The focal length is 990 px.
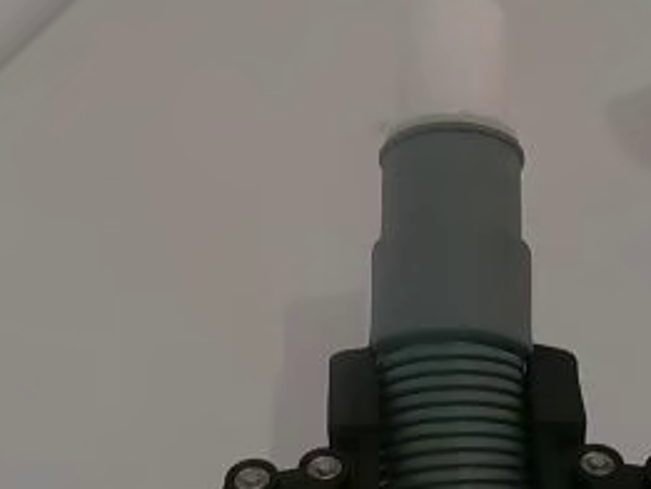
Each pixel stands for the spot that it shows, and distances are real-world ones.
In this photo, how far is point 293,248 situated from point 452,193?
0.174m

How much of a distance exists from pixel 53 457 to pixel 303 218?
11.3cm

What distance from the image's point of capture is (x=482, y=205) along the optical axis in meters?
0.171

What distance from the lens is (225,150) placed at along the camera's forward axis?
1.236 feet

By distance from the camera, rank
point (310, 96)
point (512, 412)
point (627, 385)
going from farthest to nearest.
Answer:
1. point (310, 96)
2. point (627, 385)
3. point (512, 412)

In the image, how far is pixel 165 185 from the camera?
1.229ft

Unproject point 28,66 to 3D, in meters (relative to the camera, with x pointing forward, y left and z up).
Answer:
(0.439, 0.127, 0.077)

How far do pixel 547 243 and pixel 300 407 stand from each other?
3.72 inches

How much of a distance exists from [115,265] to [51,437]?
6.6 centimetres

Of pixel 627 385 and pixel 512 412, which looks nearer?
pixel 512 412

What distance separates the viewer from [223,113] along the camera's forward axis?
0.388 m

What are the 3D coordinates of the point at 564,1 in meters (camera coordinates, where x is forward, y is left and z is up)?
(0.372, -0.092, 0.094)

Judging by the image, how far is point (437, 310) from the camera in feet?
0.538

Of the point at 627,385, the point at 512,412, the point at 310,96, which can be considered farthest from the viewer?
the point at 310,96

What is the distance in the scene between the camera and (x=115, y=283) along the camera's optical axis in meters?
0.356

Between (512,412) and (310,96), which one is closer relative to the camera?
(512,412)

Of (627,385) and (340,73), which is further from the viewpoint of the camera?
(340,73)

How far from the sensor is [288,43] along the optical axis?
0.402 m

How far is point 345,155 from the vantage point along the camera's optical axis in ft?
1.181

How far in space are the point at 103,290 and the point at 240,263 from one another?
2.00 inches

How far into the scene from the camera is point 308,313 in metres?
0.326

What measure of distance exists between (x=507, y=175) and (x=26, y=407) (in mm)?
219

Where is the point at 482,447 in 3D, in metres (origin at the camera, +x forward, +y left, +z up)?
(0.155, -0.025, -0.032)
